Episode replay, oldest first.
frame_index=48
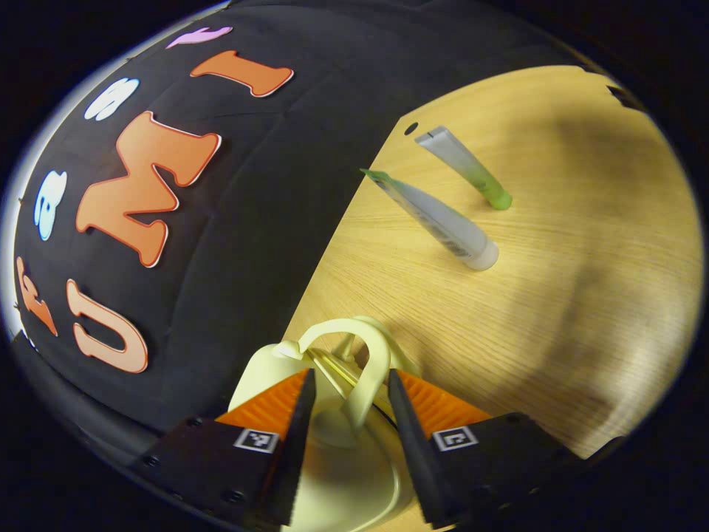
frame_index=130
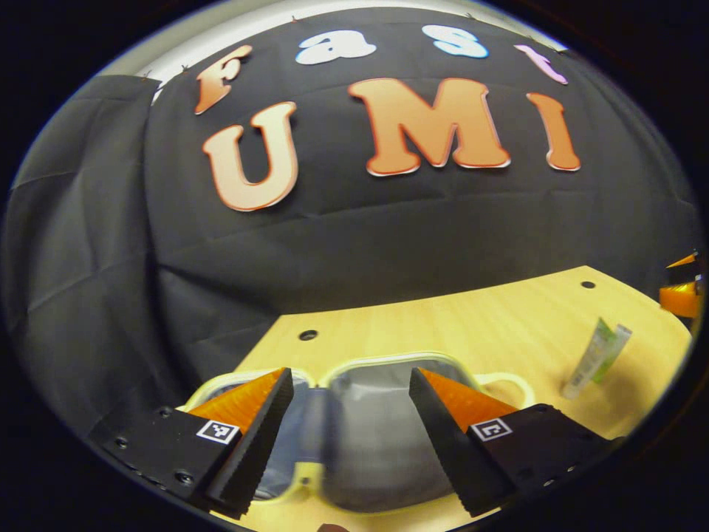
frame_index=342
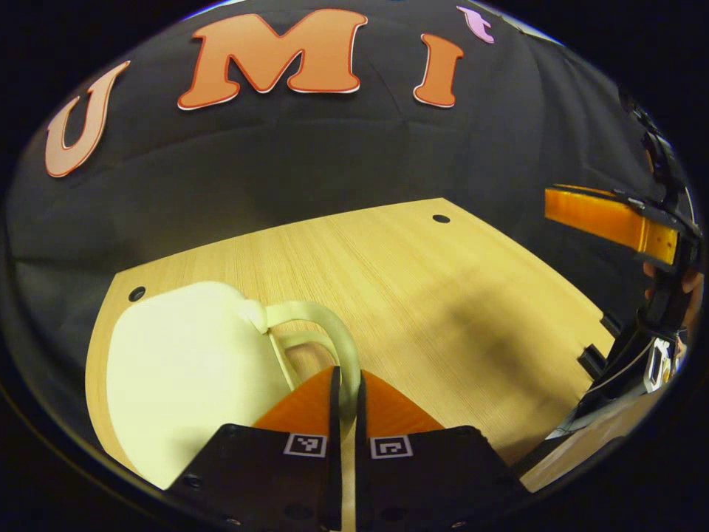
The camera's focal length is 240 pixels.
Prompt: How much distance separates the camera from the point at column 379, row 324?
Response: Looks like 409 millimeters.

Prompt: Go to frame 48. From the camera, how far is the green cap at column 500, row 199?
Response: 230 millimeters or so.

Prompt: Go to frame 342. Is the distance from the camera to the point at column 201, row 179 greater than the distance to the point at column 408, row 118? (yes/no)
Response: No.

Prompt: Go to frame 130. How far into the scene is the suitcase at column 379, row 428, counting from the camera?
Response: Approximately 252 millimeters.

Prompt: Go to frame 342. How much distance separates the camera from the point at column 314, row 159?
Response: 496 millimeters.

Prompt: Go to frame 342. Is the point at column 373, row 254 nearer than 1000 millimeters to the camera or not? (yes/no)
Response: Yes.

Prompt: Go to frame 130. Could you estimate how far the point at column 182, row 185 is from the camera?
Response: The depth is 594 millimeters.

